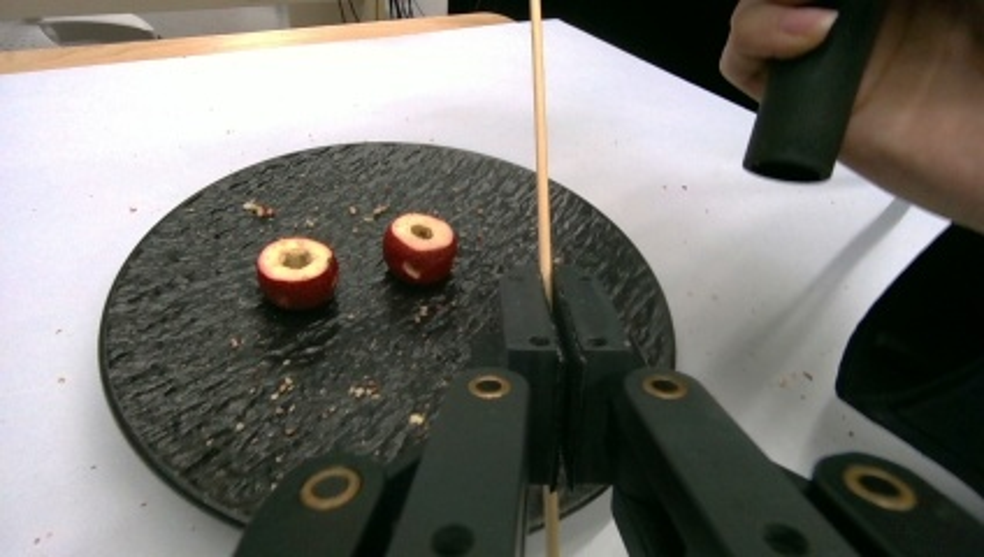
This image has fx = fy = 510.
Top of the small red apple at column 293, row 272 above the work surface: 2.8cm
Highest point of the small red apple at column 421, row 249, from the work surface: 2.9cm
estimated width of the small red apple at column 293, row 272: 2.8cm
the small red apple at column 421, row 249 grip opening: 3.0cm
